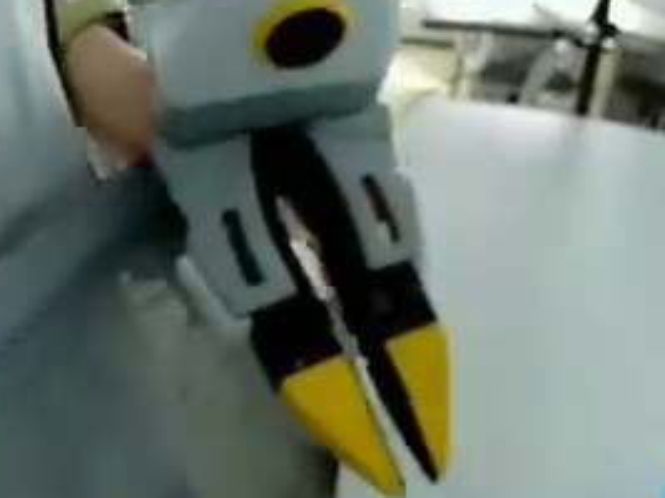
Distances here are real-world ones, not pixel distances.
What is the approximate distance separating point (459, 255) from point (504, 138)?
25.5cm

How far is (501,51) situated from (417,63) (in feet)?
4.588

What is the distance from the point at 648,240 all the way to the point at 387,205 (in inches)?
13.50

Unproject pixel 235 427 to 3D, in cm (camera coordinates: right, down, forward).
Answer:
(-5.0, 8.2, 24.3)

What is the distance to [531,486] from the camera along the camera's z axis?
0.740 ft

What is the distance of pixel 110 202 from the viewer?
18.9 cm

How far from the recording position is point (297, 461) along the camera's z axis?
0.840 ft

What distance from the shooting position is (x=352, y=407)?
6.19 inches

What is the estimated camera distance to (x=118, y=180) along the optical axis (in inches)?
7.57

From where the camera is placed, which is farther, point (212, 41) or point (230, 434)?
point (230, 434)

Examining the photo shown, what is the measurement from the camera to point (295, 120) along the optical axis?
18.4 cm

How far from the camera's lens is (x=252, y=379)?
258 mm

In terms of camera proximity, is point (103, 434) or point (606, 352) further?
point (606, 352)

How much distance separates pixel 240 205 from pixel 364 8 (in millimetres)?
72

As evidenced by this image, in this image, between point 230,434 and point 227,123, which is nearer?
point 227,123

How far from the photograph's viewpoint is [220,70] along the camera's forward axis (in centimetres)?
14.9

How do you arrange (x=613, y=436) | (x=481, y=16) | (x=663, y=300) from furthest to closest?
(x=481, y=16) > (x=663, y=300) > (x=613, y=436)

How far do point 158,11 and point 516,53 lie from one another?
2.225 metres

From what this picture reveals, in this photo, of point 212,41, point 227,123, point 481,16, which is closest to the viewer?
point 212,41

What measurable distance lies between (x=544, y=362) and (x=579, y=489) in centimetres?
9.0

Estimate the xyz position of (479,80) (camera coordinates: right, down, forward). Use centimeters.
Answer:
(58.9, -73.6, 214.4)

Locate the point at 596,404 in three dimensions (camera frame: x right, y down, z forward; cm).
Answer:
(14.8, 8.8, 26.4)

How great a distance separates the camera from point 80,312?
7.24 inches
